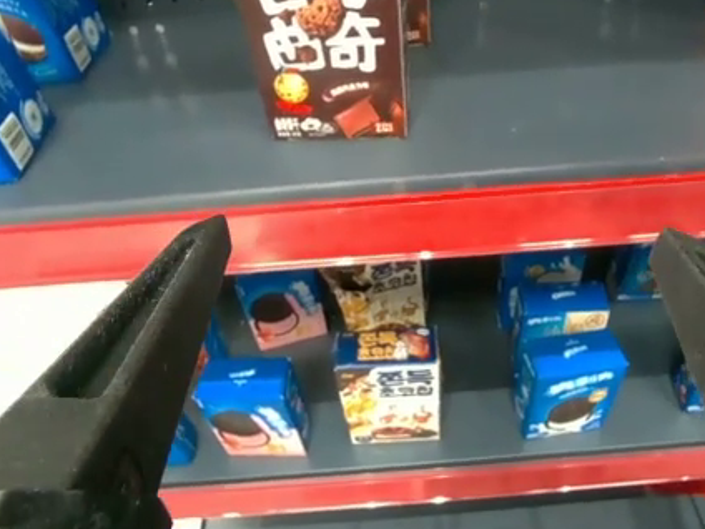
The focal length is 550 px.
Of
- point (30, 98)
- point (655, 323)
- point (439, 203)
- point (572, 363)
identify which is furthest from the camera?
point (655, 323)

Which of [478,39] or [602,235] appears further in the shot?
[478,39]

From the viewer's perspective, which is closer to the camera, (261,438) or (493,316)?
(261,438)

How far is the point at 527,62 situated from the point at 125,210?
31.1 centimetres

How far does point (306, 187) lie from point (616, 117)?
0.696 ft

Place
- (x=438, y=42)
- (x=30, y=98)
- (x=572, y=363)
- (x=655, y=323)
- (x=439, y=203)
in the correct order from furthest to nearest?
(x=655, y=323)
(x=572, y=363)
(x=438, y=42)
(x=30, y=98)
(x=439, y=203)

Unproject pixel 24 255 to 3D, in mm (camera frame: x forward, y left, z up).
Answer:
(359, 204, 6)

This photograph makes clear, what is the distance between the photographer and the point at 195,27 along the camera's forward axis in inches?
20.35

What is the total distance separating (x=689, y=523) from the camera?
0.89 metres

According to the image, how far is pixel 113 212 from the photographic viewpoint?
1.135ft

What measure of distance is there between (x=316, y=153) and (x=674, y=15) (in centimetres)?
34.7

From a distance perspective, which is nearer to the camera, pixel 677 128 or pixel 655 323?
pixel 677 128

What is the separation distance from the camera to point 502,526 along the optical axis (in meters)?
0.96

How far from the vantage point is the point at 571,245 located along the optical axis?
33.2cm

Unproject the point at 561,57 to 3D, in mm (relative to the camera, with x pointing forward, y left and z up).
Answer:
(420, -166, 164)

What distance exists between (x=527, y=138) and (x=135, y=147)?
26.5cm

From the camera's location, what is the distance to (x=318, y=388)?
28.40 inches

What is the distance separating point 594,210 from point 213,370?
452 mm

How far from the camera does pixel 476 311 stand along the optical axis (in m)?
0.77

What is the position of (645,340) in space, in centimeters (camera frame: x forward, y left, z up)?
(70.4, -39.8, -10.2)

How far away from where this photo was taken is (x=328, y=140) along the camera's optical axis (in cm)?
36.6

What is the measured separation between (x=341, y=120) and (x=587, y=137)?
0.16 metres

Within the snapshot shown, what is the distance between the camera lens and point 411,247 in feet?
1.10
